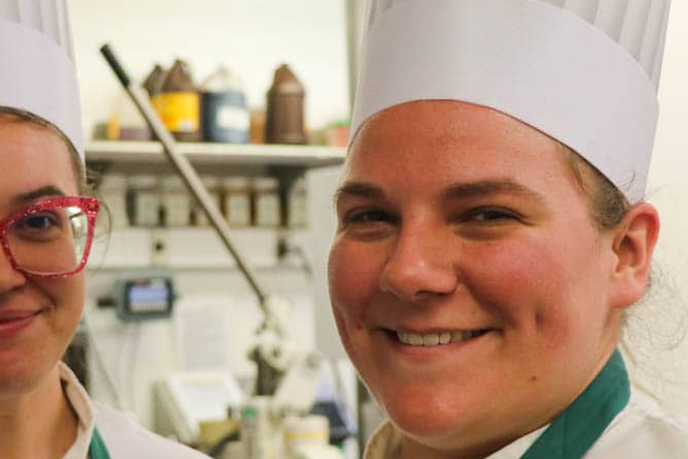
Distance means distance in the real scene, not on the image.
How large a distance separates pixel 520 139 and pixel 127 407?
16.6ft

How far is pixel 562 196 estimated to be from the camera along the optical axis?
1153 mm

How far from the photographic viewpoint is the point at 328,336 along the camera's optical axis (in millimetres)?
3918

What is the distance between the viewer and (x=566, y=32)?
1239 mm

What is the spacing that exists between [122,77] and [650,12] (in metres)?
2.43

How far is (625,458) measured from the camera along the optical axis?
1157mm

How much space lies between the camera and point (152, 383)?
605 centimetres

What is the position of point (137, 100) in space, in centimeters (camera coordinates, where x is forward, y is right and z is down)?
(380, -53, -33)

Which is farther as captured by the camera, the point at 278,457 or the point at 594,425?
the point at 278,457

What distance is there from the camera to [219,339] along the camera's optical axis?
247 inches

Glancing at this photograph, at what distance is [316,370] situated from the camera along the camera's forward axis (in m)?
4.05

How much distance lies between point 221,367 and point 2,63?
4.74 meters

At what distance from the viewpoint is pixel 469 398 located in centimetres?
115

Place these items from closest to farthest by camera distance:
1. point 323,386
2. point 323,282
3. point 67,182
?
point 67,182 < point 323,282 < point 323,386

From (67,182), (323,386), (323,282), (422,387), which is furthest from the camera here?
(323,386)

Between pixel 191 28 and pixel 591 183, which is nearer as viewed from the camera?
pixel 591 183

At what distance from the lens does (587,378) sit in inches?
47.3

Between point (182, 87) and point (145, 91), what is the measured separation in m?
0.17

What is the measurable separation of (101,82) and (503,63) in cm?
492

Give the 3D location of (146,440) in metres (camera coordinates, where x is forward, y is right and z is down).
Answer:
(1.73, -0.23, 0.25)

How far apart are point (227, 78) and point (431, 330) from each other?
15.3 feet

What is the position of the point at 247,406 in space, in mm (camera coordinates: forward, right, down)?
(4080, -265, 490)

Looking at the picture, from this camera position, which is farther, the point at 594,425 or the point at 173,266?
the point at 173,266
